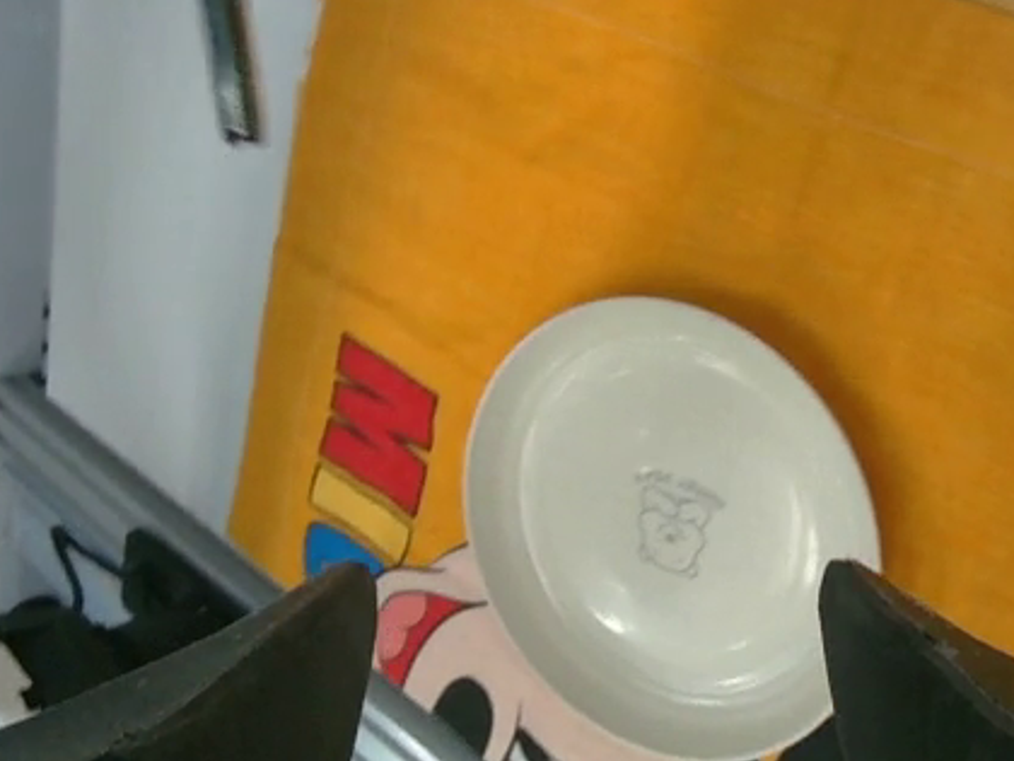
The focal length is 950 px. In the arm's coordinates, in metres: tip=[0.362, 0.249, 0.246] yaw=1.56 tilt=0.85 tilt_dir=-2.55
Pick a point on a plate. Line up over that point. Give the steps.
Plate: pixel (669, 523)
Where the gripper would land: (947, 398)
Gap right in the picture ≈ -0.114 m
Gap up in the picture ≈ -0.065 m
Picture right, in the arm's axes = (cos(yaw), sin(yaw)) = (cos(1.56), sin(1.56)) = (0.011, 1.000)
Picture up, in the arm's axes = (-sin(yaw), cos(yaw)) = (-1.000, 0.011)
Move = gap right × picture right + gap up × picture up = -0.114 × (0.011, 1.000) + (-0.065) × (-1.000, 0.011) = (0.064, -0.115) m
Goal = tip + move = (0.362, 0.249) + (0.064, -0.115) = (0.426, 0.134) m
Length of the move = √(0.064² + (-0.115)²) = 0.132 m
Lined up before moving (within 0.02 m)? 0.132 ≥ 0.02, so no
